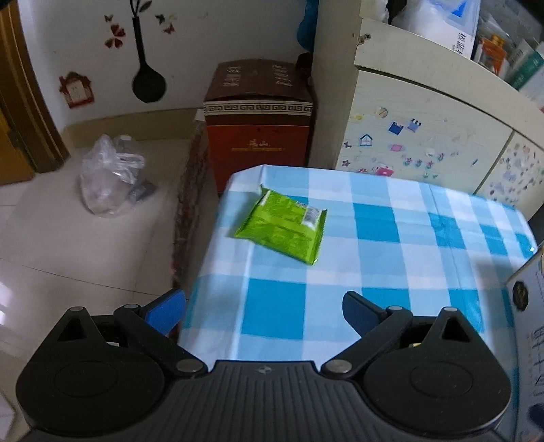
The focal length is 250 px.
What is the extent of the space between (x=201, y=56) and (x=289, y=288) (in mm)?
693

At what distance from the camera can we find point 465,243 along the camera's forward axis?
0.25 meters

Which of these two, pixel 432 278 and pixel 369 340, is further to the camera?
pixel 432 278

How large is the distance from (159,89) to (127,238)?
0.48m

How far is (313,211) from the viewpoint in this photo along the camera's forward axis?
264 mm

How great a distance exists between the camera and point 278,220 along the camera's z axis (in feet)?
0.84

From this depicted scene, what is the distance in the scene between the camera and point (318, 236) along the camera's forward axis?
0.827 feet

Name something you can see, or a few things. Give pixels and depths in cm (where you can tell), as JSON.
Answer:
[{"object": "green snack packet", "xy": [284, 226], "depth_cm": 25.1}, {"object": "blue checked table", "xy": [391, 258], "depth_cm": 24.3}, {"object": "red-brown carton", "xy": [258, 119], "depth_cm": 44.4}, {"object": "clear plastic bag", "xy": [109, 177]}]

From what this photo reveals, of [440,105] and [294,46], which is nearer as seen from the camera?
[440,105]

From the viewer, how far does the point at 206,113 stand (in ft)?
1.41

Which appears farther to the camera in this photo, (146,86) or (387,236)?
(146,86)

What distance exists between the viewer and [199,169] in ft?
2.22

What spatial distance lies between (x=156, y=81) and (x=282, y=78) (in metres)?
0.44

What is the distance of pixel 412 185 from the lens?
306 millimetres

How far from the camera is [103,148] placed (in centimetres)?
47.6

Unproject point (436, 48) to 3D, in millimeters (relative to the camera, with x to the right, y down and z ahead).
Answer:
(177, -190, 161)

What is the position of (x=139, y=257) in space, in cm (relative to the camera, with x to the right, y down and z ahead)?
(-29.5, 5.7, 54.4)

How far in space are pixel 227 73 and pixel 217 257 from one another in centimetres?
46.1
